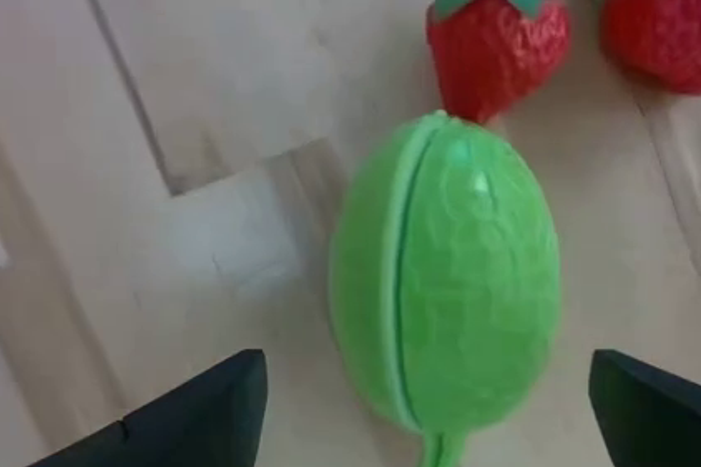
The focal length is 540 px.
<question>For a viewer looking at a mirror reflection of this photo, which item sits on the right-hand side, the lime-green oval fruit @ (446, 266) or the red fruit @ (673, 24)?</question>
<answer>the lime-green oval fruit</answer>
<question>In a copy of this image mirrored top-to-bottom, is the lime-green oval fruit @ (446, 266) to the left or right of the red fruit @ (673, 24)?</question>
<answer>left</answer>
